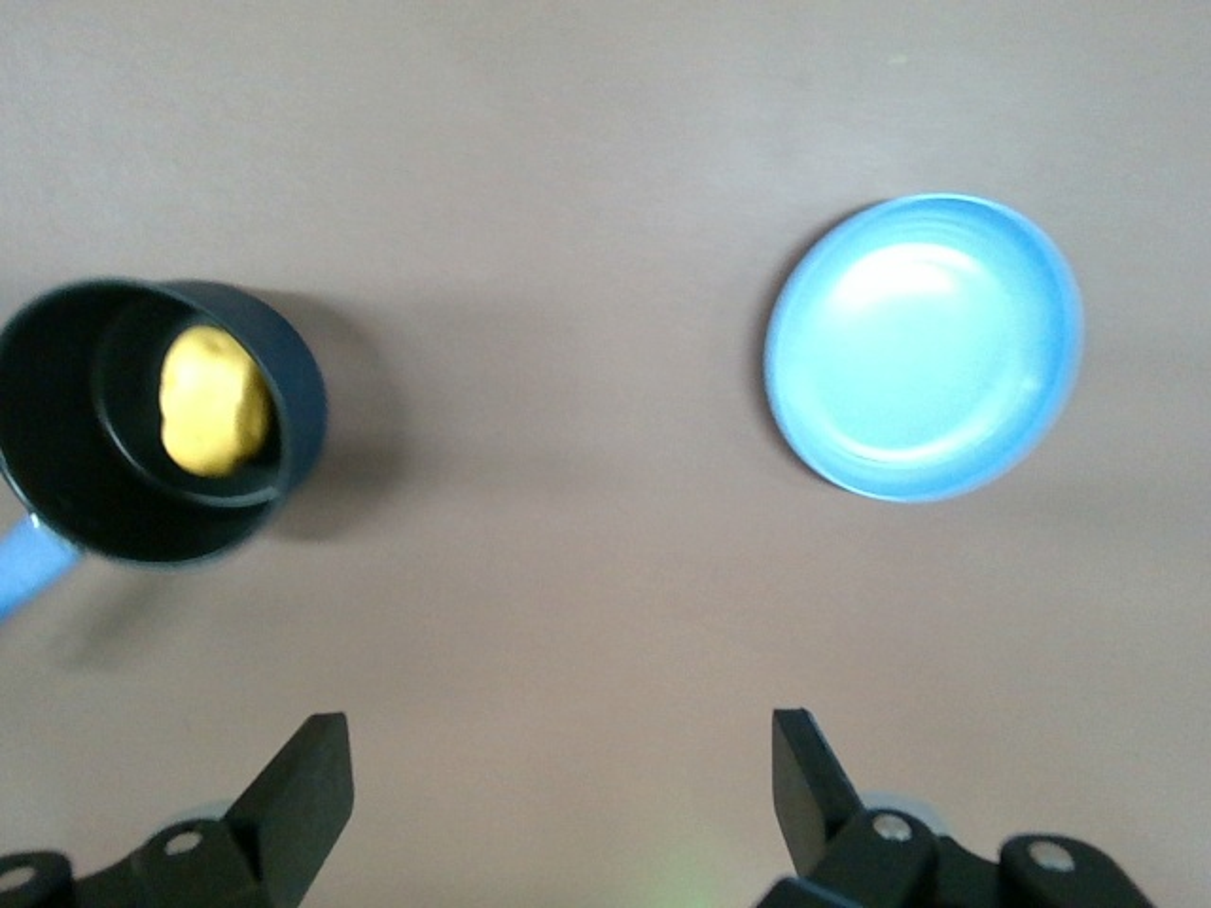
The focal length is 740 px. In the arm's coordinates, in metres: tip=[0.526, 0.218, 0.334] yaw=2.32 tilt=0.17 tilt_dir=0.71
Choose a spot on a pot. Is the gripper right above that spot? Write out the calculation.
Pot: pixel (57, 511)
Going straight down, the gripper lands at: (591, 403)
Offset right in the picture ≈ -0.315 m
Offset up in the picture ≈ -0.043 m
Picture right, in the arm's axes = (cos(yaw), sin(yaw)) = (cos(2.32), sin(2.32)) = (-0.681, 0.732)
Picture up, in the arm's axes = (-sin(yaw), cos(yaw)) = (-0.732, -0.681)
Move = offset right × picture right + offset up × picture up = -0.315 × (-0.681, 0.732) + (-0.043) × (-0.732, -0.681) = (0.246, -0.201) m
Goal = tip + move = (0.526, 0.218) + (0.246, -0.201) = (0.772, 0.017) m
Length of the move = √(0.246² + (-0.201)²) = 0.318 m
Lined up (within 0.02 m)? 0.318 ≥ 0.02, so no
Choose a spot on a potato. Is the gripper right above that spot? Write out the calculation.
Potato: pixel (210, 401)
Going straight down, the gripper lands at: (591, 403)
Offset right in the picture ≈ -0.231 m
Offset up in the picture ≈ 0.014 m
Picture right, in the arm's axes = (cos(yaw), sin(yaw)) = (cos(2.32), sin(2.32)) = (-0.681, 0.732)
Picture up, in the arm's axes = (-sin(yaw), cos(yaw)) = (-0.732, -0.681)
Move = offset right × picture right + offset up × picture up = -0.231 × (-0.681, 0.732) + 0.014 × (-0.732, -0.681) = (0.147, -0.179) m
Goal = tip + move = (0.526, 0.218) + (0.147, -0.179) = (0.673, 0.039) m
Length of the move = √(0.147² + (-0.179)²) = 0.232 m
Lined up (within 0.02 m)? 0.232 ≥ 0.02, so no
